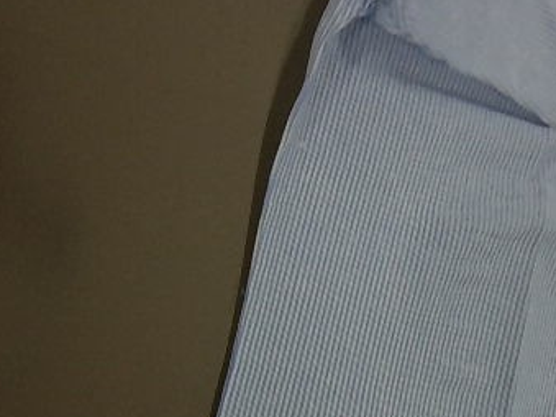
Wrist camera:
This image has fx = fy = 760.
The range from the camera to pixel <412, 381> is 12.2 in.
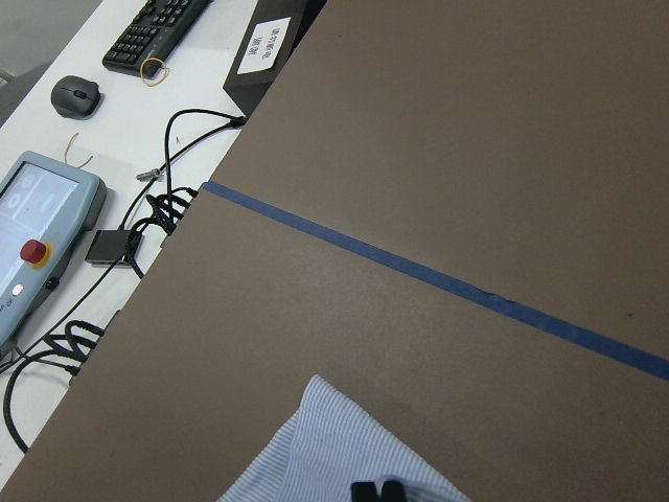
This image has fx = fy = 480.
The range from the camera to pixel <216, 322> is 14.5 in.
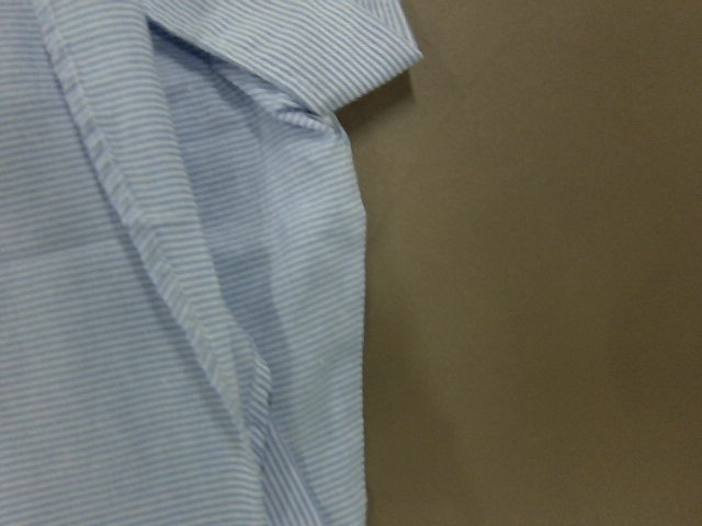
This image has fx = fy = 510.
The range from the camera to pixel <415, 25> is 8.2 in.
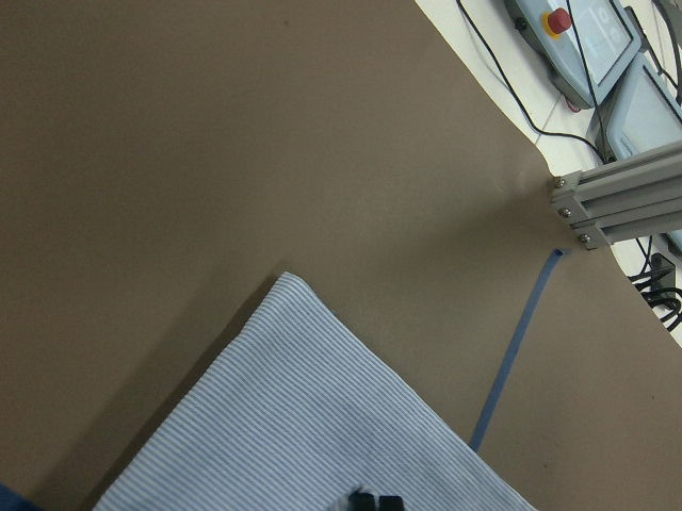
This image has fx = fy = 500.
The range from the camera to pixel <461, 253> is 14.4 in.
